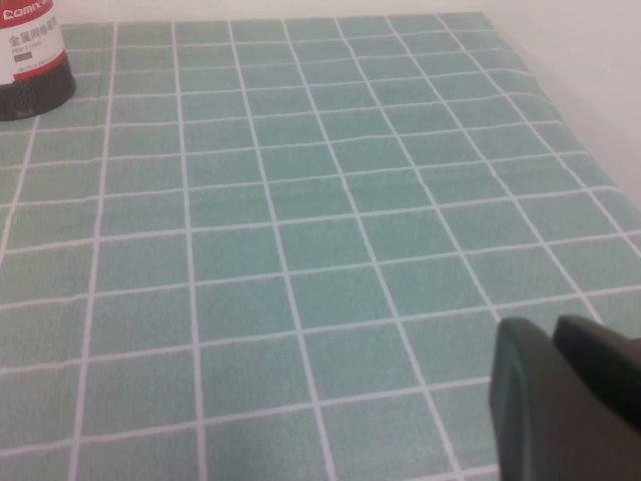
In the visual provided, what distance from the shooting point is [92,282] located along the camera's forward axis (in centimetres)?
33.5

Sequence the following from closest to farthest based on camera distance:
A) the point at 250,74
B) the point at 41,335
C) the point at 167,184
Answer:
the point at 41,335 < the point at 167,184 < the point at 250,74

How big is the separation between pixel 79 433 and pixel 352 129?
0.322 m

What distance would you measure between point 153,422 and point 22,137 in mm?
279

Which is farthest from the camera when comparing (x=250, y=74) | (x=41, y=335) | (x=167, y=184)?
(x=250, y=74)

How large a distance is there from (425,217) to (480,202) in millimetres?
49

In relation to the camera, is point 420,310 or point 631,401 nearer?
point 631,401

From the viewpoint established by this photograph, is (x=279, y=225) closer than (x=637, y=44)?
Yes

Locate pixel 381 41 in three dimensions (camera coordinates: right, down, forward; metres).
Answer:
(0.070, -0.209, 0.615)

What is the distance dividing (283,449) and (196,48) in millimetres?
447

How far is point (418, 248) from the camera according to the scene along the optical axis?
1.259ft

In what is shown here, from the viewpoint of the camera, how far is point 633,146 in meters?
0.579

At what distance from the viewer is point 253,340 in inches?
12.27

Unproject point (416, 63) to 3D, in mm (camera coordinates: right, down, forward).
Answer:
(101, -178, 585)

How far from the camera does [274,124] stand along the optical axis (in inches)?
19.53

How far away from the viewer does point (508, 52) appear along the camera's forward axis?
609mm

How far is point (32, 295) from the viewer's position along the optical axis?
323mm

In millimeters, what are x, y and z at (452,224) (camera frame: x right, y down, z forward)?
(95, -15, 407)

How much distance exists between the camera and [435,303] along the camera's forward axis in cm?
34.5

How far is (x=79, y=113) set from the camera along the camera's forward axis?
0.486 metres

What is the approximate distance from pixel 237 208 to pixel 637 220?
0.278 meters

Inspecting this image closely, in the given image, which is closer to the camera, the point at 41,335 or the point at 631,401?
the point at 631,401

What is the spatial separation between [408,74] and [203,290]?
1.099 ft
